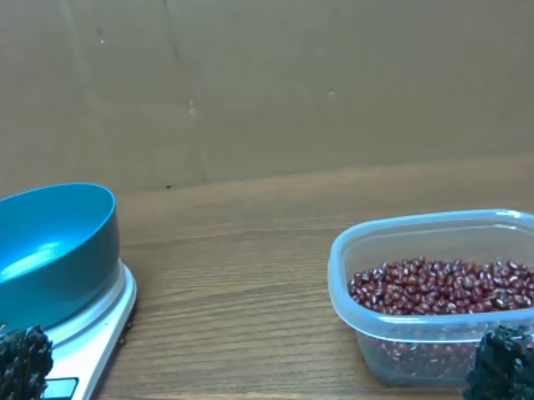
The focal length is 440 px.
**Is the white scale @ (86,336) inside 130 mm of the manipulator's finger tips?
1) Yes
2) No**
2) No

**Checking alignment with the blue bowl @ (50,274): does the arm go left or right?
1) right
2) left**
2) left

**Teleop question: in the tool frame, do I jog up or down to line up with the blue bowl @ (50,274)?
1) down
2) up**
1) down

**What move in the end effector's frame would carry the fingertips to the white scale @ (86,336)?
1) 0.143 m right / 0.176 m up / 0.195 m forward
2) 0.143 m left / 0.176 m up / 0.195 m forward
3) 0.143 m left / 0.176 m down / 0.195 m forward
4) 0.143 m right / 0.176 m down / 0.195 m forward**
3) 0.143 m left / 0.176 m down / 0.195 m forward

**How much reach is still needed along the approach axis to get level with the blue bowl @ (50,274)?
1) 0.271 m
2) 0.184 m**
2) 0.184 m

